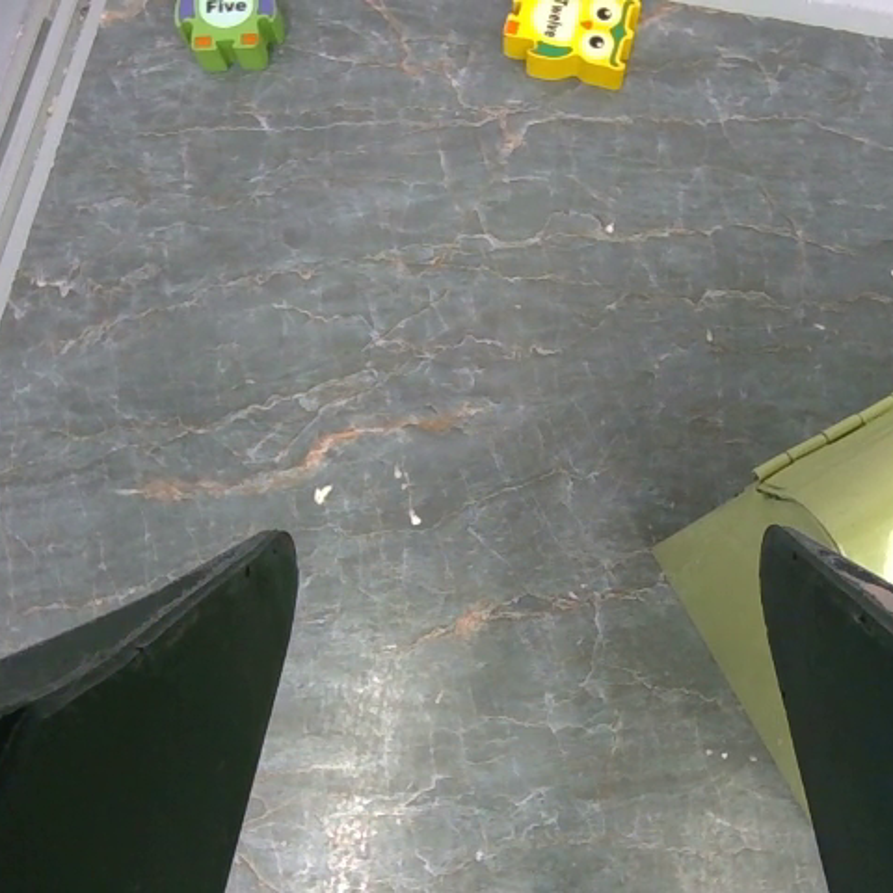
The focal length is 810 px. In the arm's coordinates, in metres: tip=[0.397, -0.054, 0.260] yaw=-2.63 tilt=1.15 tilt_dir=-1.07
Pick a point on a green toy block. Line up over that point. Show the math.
Green toy block: at (246, 38)
Going straight down, the gripper lands at: (517, 625)
Error right in the picture ~ -0.146 m
Error up in the picture ~ 0.309 m
Picture right, in the arm's axes = (cos(yaw), sin(yaw)) = (cos(-2.63), sin(-2.63)) = (-0.872, -0.490)
Picture up, in the arm's axes = (-sin(yaw), cos(yaw)) = (0.490, -0.872)
Move = error right * picture right + error up * picture up = -0.146 * (-0.872, -0.490) + 0.309 * (0.490, -0.872) = (0.279, -0.198) m
New position = tip + move = (0.397, -0.054) + (0.279, -0.198) = (0.676, -0.252) m
Distance to move = sqrt(0.279**2 + (-0.198)**2) = 0.342 m
Lined up to begin with (within 0.02 m)? 0.342 >= 0.02, so no
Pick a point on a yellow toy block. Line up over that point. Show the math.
Yellow toy block: at (547, 41)
Going straight down, the gripper lands at: (517, 625)
Error right in the picture ~ 0.017 m
Error up in the picture ~ 0.309 m
Picture right, in the arm's axes = (cos(yaw), sin(yaw)) = (cos(-2.63), sin(-2.63)) = (-0.872, -0.490)
Picture up, in the arm's axes = (-sin(yaw), cos(yaw)) = (0.490, -0.872)
Move = error right * picture right + error up * picture up = 0.017 * (-0.872, -0.490) + 0.309 * (0.490, -0.872) = (0.137, -0.278) m
New position = tip + move = (0.397, -0.054) + (0.137, -0.278) = (0.534, -0.332) m
Distance to move = sqrt(0.137**2 + (-0.278)**2) = 0.310 m
Lined up to begin with (within 0.02 m)? 0.310 >= 0.02, so no
